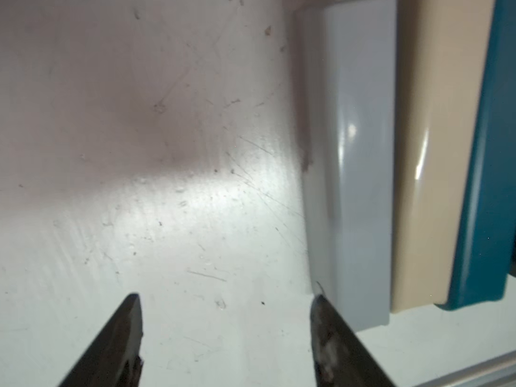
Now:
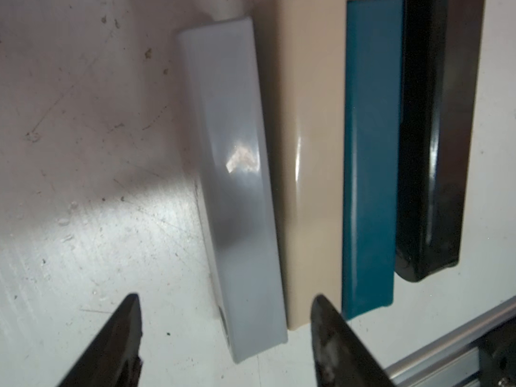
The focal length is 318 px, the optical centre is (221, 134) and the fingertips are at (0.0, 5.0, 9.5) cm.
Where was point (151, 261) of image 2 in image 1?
[253, 232]
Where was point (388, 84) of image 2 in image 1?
out of view
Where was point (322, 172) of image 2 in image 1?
[447, 158]
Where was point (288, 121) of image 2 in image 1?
[419, 103]
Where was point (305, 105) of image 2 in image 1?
[439, 86]
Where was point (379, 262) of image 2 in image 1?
[494, 255]
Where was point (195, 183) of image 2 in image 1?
[305, 161]
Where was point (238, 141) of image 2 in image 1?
[365, 121]
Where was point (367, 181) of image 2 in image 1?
[493, 170]
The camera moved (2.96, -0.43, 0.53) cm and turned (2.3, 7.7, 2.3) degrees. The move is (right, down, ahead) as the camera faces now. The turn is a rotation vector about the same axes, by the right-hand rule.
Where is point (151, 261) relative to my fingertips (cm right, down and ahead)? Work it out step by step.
Match in image 1: (253, 232)
Lens distortion: small
With the camera's turn undone = (253, 232) rotated by (-2.3, -7.7, -2.3) degrees = (214, 245)
Shift in x = 214 - 151 = 63 px
Pixels from centre = 214 - 221 = -7 px
Depth = (focal length * move right - pixels from centre * move ahead) / shift = (318 * 2.96 - (-7) * 0.53) / 63 = (941.28 - (-3.71)) / 63 = 944.99 / 63 = 15.0 cm
Right of the camera: about -3.3 cm
Down from the camera: about 5.6 cm
Offset = (right, down, depth) - fingertips = (-3.3, 5.6, 15.0) - (0.0, 5.0, 9.5) = (-3.3, 0.6, 5.5) cm
Between the fingers? no
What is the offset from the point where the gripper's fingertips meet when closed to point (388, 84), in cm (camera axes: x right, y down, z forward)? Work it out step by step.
Match in image 1: out of view, so can't triangulate
Estimated depth: about 13.0 cm
Right of the camera: about 6.9 cm
Down from the camera: about -1.9 cm
Offset = (right, down, depth) - fingertips = (6.9, -1.9, 13.0) - (0.0, 5.0, 9.5) = (6.9, -6.9, 3.5) cm
Between the fingers? no
